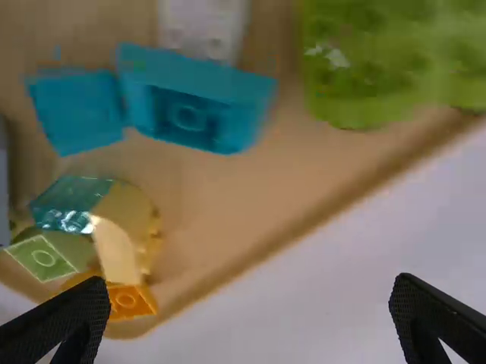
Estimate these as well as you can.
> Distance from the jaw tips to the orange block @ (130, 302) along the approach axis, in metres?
0.068 m forward.
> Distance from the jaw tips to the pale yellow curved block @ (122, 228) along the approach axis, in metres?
0.051 m forward.
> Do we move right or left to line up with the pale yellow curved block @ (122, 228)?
left
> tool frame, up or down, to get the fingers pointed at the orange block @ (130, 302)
It's down.
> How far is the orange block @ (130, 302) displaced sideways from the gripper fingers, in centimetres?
Maybe 7.7 cm left.
